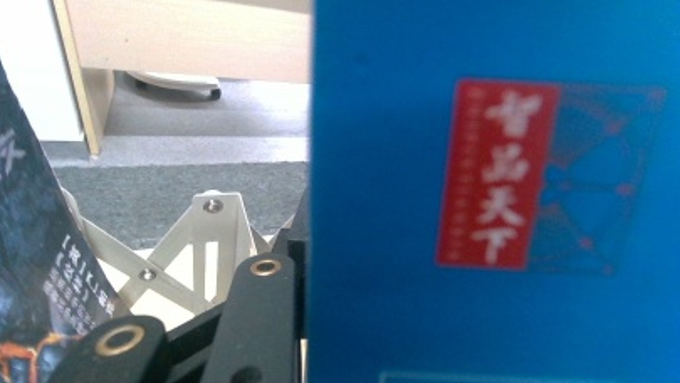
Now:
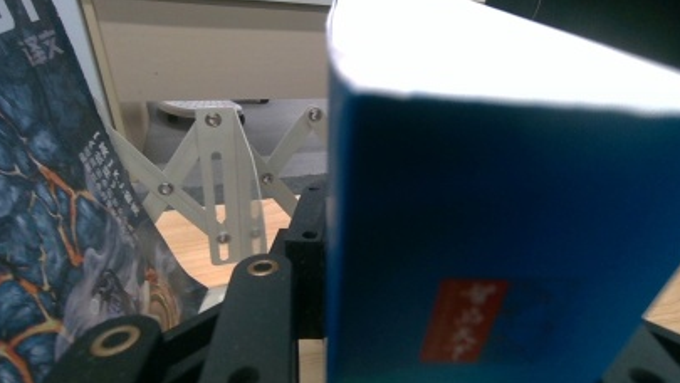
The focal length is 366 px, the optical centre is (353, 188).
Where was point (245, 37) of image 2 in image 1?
[230, 12]
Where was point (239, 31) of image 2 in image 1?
[223, 3]
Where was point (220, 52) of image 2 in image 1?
[200, 25]
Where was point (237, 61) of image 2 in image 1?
[218, 36]
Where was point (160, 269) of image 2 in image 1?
hidden
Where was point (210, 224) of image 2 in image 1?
[197, 303]
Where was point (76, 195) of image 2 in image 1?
[37, 350]
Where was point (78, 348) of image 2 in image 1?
on the gripper
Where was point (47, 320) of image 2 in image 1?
out of view
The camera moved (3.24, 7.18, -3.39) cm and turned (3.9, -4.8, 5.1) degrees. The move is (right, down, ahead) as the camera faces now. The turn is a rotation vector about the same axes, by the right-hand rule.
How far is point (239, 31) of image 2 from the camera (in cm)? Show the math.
In image 1: (223, 3)
Lens distortion: small
Corrected for the turn = (223, 3) rotated by (-3.9, 4.8, -5.1) degrees = (246, 48)
Parallax in y = 48 − 31 = 17 px
Pixels from centre = 48 − 188 = -140 px
Depth = (focal length × move down − pixels from centre × move ahead) ÷ parallax = (366 × 7.18 − (-140) × (-3.39)) ÷ 17 = (2627.88 − 474.6) ÷ 17 = 2153.28 ÷ 17 = 126.7 cm
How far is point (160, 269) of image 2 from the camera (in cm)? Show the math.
In image 1: hidden, so can't triangulate
Depth ≈ 24.0 cm
